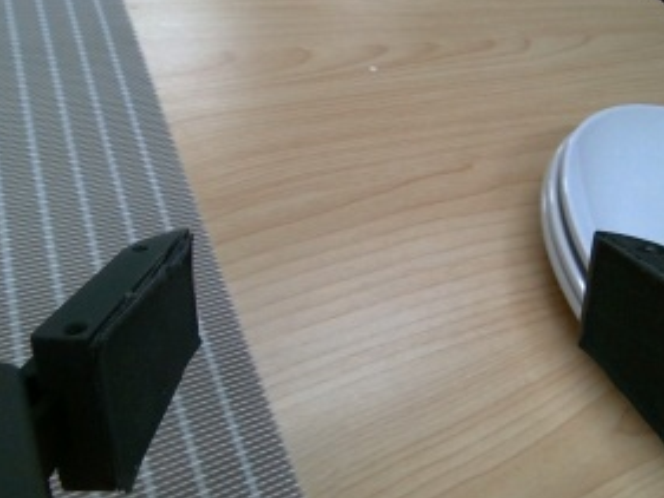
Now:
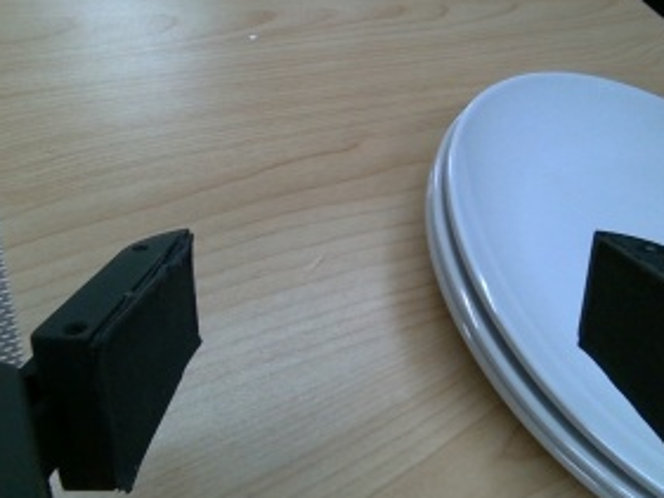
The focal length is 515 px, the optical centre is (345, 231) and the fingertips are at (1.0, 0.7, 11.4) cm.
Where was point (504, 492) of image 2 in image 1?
[622, 459]
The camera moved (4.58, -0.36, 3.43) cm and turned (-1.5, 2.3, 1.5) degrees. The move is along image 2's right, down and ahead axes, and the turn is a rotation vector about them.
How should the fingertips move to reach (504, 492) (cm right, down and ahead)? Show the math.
Match in image 1: (622, 459)
Lens distortion: small
Corrected for the turn = (622, 459) rotated by (1.5, -2.3, -1.5) degrees = (599, 432)
Parallax in x = 599 - 504 = 95 px
Pixels from centre = 599 - 345 = 254 px
Depth = (focal length * move right - pixels from centre * move ahead) / parallax = (515 * 4.58 - 254 * 3.43) / 95 = (2358.7 - 871.22) / 95 = 1487.48 / 95 = 15.7 cm
Right of the camera = (x - centre x) * depth / focal length = (504 - 345) * 15.7 / 515 = 4.8 cm
Down from the camera = (y - centre y) * depth / focal length = (492 - 231) * 15.7 / 515 = 8.0 cm
Offset = (right, down, depth) - fingertips = (4.8, 8.0, 15.7) - (1.0, 0.7, 11.4) = (3.8, 7.3, 4.3) cm
Between the fingers? no
